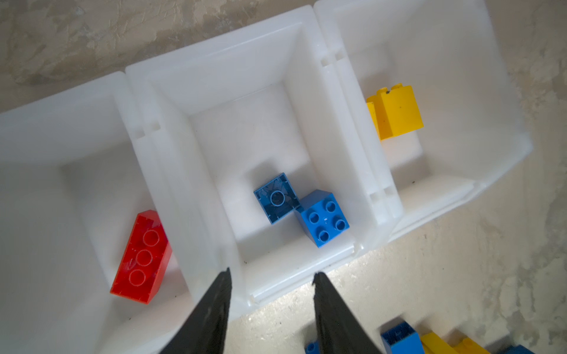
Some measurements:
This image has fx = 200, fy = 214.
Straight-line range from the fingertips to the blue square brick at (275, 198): 3.4 in.
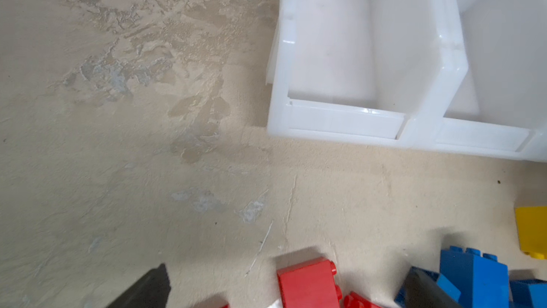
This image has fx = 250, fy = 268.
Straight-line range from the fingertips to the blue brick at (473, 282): 6.8 in.
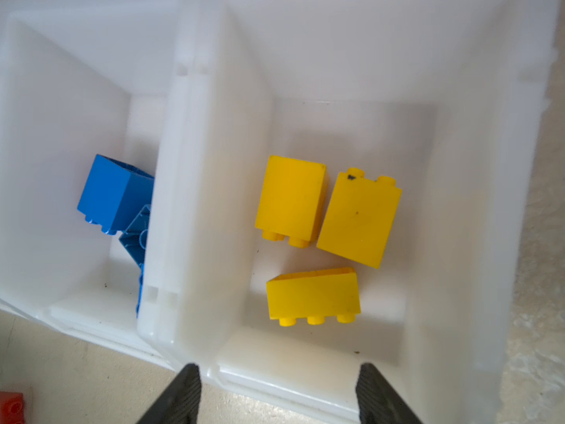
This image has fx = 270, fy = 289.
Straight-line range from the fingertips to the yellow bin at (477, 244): 3.1 in.
